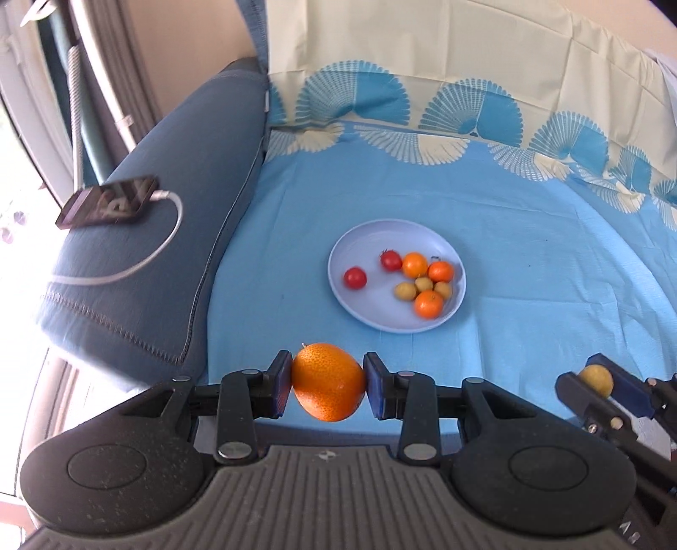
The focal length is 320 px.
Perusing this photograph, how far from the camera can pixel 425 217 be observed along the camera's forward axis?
51.6cm

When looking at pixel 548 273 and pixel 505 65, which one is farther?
pixel 505 65

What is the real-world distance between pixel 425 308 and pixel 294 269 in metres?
0.193

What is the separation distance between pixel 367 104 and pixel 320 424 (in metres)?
0.634

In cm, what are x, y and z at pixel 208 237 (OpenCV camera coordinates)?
(-17.3, -6.6, 42.3)

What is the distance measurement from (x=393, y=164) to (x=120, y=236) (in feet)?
1.673

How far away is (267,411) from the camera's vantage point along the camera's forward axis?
9.8 cm

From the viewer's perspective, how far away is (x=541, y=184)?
56.8cm

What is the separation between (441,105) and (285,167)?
37.9 cm

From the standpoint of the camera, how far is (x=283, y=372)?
11.6cm

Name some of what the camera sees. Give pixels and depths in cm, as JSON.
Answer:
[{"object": "orange citrus fruit", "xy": [328, 381], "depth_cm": 12.6}, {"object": "blue sheet", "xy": [550, 275], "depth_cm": 44.0}, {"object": "pale blue plate", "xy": [351, 305], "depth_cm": 41.0}]

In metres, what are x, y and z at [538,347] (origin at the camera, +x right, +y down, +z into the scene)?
(0.295, 0.090, 0.370)

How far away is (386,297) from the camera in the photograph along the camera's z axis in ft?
1.388

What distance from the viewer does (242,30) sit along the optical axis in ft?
2.095

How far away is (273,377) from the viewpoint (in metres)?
0.105

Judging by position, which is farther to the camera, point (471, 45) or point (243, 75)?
point (243, 75)

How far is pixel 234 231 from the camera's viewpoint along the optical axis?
1.605 feet
